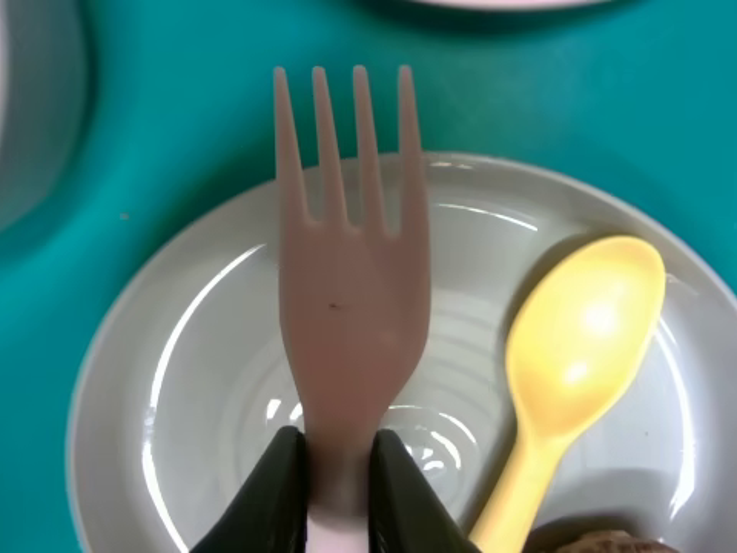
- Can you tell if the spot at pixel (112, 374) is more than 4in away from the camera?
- yes
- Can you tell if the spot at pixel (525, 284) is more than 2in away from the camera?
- yes
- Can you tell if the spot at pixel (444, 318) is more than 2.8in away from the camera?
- yes
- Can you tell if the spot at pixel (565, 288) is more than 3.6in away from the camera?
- yes
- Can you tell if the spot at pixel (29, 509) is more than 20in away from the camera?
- no
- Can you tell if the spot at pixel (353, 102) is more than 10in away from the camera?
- no
